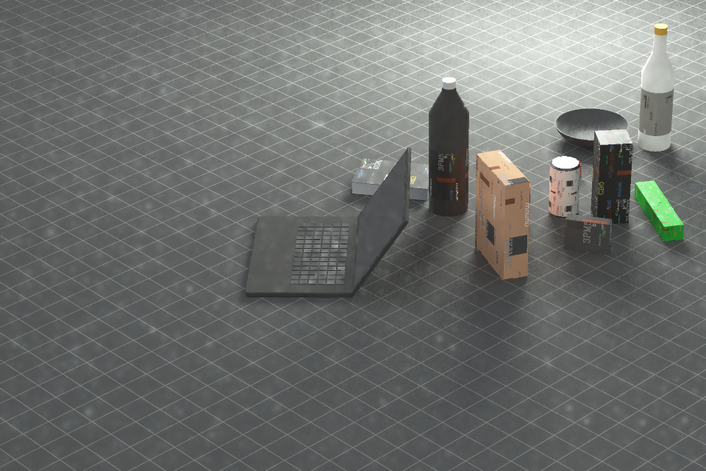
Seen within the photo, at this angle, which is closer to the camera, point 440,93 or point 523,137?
point 440,93

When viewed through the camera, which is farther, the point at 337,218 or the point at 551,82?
the point at 551,82

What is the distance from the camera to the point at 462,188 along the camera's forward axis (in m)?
4.389

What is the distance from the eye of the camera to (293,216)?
14.430 ft

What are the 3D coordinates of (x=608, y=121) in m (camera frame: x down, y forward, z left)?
(-0.274, 4.768, -0.611)

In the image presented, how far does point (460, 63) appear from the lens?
5131mm

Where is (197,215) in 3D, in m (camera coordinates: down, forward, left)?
(-0.043, 4.435, 0.346)

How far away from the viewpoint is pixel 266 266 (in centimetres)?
420.6

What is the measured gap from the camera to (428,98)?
16.245 feet

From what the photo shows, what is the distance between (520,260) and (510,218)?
105mm

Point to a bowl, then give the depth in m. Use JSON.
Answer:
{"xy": [587, 122], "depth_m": 4.780}

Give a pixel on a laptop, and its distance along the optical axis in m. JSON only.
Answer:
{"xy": [329, 245], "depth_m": 4.280}

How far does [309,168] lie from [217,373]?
88.2 cm

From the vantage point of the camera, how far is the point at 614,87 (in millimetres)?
4983

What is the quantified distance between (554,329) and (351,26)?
161.2cm

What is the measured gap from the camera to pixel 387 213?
164.19 inches

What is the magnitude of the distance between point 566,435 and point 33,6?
8.092 ft

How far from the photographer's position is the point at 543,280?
13.637 ft

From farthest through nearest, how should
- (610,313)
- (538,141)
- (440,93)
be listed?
1. (538,141)
2. (440,93)
3. (610,313)
